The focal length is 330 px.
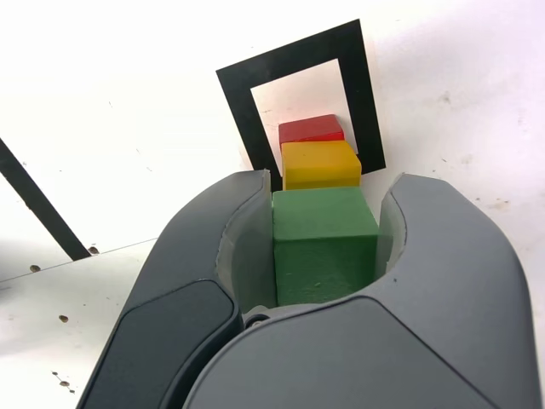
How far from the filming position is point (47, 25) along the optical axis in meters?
0.209

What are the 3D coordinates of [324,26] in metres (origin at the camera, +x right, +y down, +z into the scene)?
(0.034, -0.113, 0.209)

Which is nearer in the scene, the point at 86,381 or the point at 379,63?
the point at 379,63

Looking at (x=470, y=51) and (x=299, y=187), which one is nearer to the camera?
(x=299, y=187)

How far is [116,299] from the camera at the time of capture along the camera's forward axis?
1.072ft

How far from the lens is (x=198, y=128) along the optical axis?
0.792ft

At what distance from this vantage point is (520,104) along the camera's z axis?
23.2cm

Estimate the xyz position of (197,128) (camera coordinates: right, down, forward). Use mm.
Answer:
(-52, -56, 241)

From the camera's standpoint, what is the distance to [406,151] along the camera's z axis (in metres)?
0.250

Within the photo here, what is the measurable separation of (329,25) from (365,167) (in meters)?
0.104

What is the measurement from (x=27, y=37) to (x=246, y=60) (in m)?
0.141

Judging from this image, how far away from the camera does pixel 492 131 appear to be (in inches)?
9.52

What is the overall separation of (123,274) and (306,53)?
25.0 cm

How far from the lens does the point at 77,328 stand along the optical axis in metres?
0.348

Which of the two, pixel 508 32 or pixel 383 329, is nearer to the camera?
pixel 383 329

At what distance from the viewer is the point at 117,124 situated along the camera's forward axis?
0.240 meters

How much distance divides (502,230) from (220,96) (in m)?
0.260
